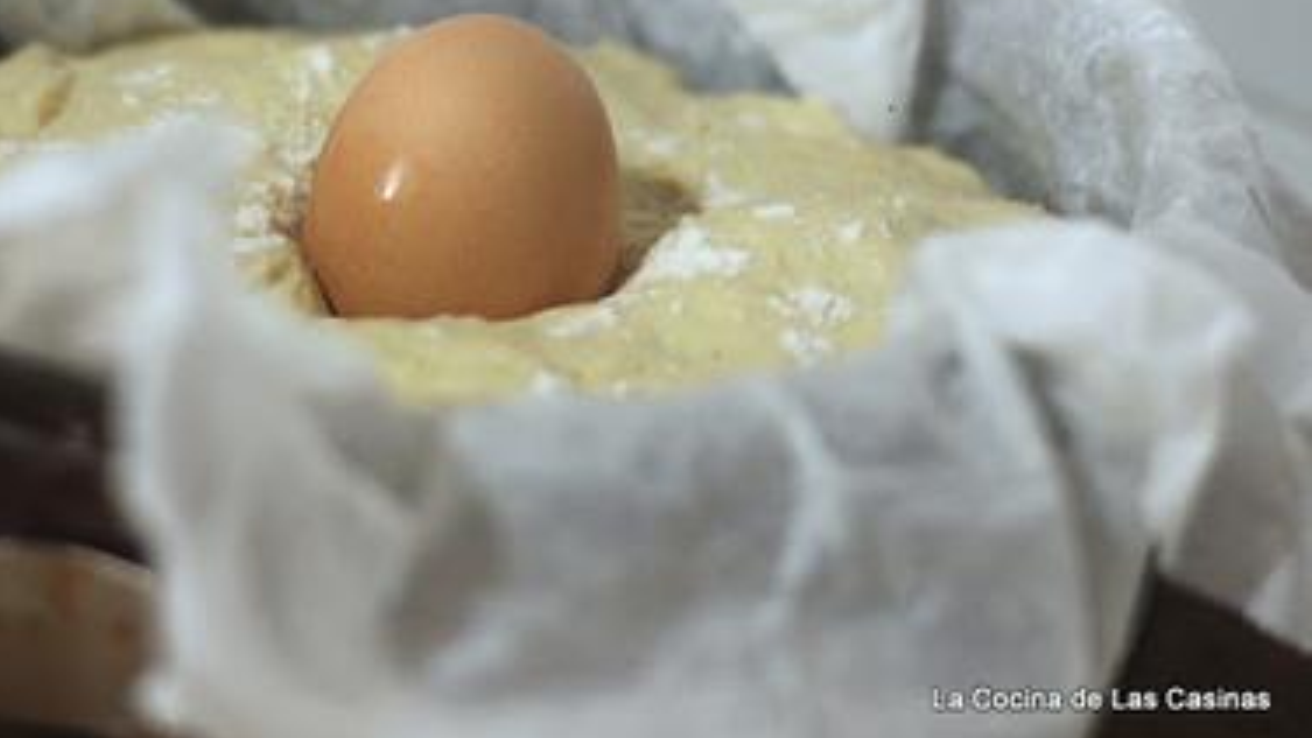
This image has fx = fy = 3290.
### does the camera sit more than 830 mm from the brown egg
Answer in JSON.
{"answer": false}

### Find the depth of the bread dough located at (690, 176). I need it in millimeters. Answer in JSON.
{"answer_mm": 516}

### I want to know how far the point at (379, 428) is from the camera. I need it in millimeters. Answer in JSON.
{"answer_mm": 370}

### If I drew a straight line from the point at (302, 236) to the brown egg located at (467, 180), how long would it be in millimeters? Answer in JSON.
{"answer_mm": 36}

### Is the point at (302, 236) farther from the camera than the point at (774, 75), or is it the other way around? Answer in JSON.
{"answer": "point at (774, 75)"}

